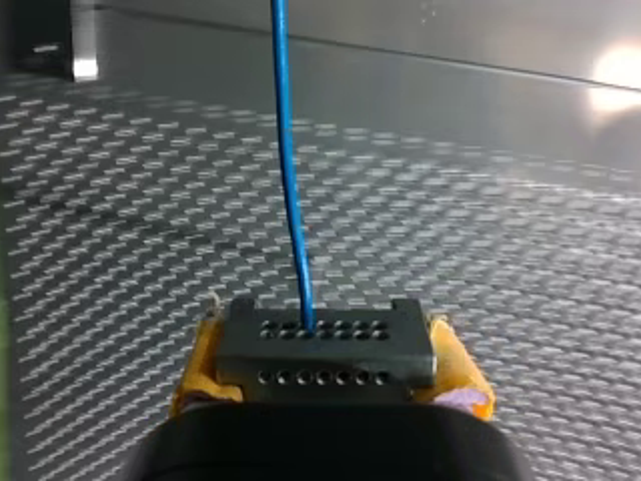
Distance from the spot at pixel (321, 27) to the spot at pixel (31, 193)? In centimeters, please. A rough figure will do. About 25 centimeters
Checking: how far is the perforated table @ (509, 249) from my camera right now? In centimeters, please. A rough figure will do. About 44 centimeters
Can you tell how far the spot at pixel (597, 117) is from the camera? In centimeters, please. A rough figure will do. About 40 centimeters
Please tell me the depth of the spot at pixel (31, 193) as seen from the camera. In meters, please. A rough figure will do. About 0.46 meters
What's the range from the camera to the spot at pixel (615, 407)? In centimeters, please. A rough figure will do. About 47 centimeters
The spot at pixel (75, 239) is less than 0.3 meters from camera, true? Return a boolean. False
